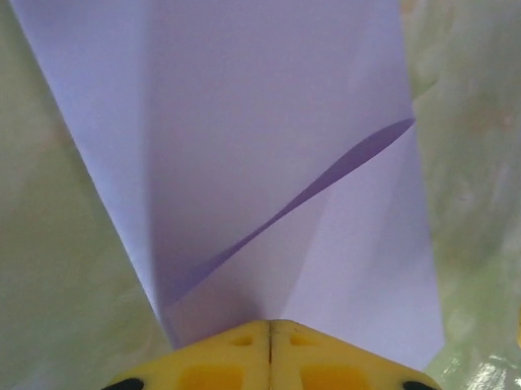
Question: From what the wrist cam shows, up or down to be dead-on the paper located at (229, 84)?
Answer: Up.

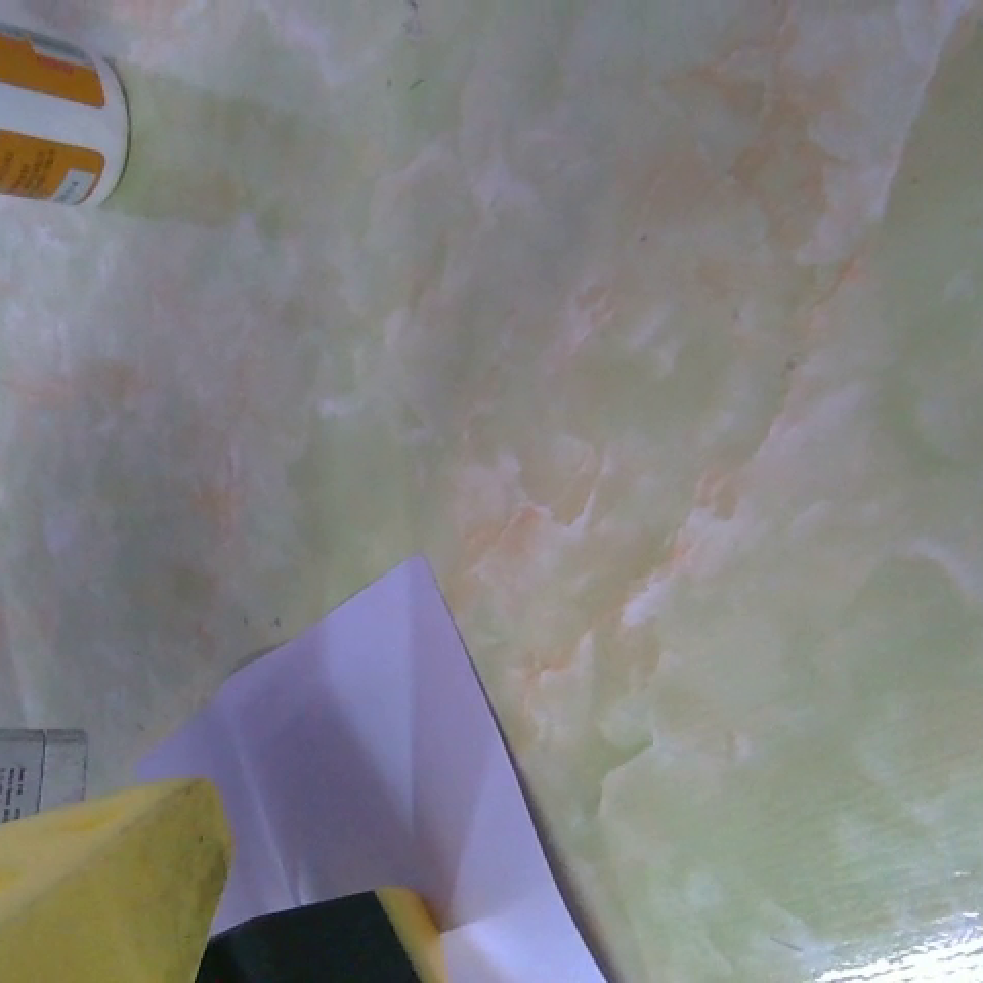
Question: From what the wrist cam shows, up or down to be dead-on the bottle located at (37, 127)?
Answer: Up.

